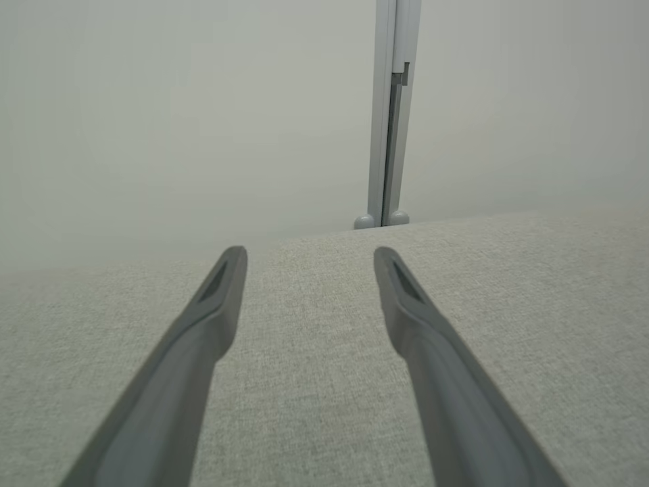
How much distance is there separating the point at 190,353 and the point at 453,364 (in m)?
0.053

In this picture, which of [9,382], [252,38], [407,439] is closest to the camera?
[407,439]

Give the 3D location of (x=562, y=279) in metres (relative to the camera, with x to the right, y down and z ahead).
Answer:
(0.174, 0.027, 0.241)

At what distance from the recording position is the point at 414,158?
0.607 meters

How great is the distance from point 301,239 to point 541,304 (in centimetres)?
20.5

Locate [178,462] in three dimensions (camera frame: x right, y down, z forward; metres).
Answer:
(-0.026, 0.039, 0.058)

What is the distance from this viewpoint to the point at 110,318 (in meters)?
0.231

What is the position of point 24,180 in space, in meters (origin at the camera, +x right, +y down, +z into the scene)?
(-0.491, -0.102, 0.518)

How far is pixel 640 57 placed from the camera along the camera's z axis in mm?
573

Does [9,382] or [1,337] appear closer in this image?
[9,382]

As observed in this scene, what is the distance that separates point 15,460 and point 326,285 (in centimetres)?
19.3

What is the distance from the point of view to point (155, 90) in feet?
1.585

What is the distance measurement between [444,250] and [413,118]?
0.360m

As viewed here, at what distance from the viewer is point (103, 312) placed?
0.237m

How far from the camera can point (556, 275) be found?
0.808ft

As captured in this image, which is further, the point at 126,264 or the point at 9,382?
the point at 126,264

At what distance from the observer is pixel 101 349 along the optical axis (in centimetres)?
20.3

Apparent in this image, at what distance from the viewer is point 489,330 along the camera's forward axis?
199 mm

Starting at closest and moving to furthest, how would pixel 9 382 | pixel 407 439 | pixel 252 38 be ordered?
pixel 407 439 < pixel 9 382 < pixel 252 38

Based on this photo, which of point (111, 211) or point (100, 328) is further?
point (111, 211)

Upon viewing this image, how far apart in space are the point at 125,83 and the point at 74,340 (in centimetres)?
41.9

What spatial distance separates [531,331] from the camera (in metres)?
0.197

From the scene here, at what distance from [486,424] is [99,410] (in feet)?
0.617
